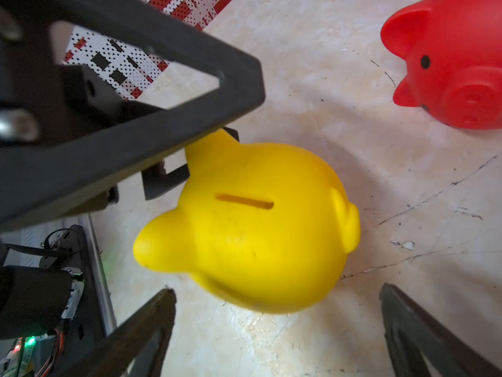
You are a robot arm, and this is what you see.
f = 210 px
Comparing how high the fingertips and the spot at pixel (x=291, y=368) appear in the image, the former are higher.
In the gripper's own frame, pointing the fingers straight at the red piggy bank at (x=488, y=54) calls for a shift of 11 centimeters right and 10 centimeters up.
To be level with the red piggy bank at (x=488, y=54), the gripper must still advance 7 centimeters.
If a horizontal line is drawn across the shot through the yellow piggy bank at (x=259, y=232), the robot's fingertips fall below it.
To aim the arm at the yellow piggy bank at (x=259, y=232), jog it 1 centimeter left and 3 centimeters up.
